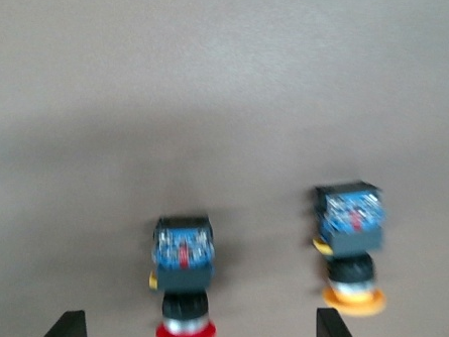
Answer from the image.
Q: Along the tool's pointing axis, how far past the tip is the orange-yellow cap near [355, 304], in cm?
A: approximately 7.1 centimeters
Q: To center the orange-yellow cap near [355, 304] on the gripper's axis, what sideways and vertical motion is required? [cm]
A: 9.0 centimeters right / 2.9 centimeters down
